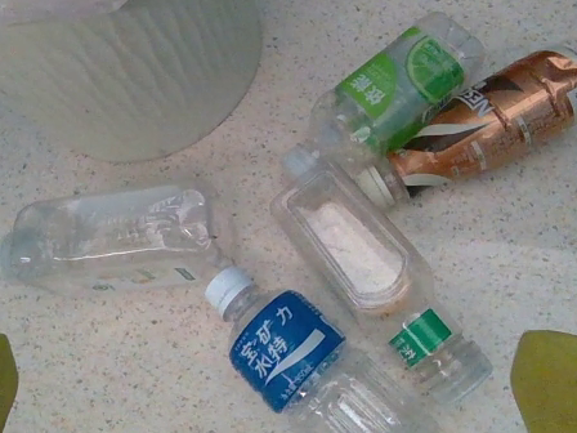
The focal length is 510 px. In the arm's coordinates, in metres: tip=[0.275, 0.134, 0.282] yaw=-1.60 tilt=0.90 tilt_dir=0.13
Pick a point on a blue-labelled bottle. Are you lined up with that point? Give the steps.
Blue-labelled bottle: at (359, 423)
Going straight down, the gripper lands at: (337, 385)
Error right in the image ≈ 0.011 m
Error up in the image ≈ -0.020 m
Image right, in the arm's axes = (cos(yaw), sin(yaw)) = (cos(-1.60), sin(-1.60)) = (-0.029, -1.000)
Image up, in the arm's axes = (-sin(yaw), cos(yaw)) = (1.000, -0.029)
Move = error right × image right + error up × image up = 0.011 × (-0.029, -1.000) + (-0.020) × (1.000, -0.029) = (-0.020, -0.010) m
Target = tip + move = (0.275, 0.134) + (-0.020, -0.010) = (0.255, 0.124) m
Length of the move = √((-0.020)² + (-0.010)²) = 0.022 m
Lined up (within 0.02 m)? 0.022 ≥ 0.02, so no
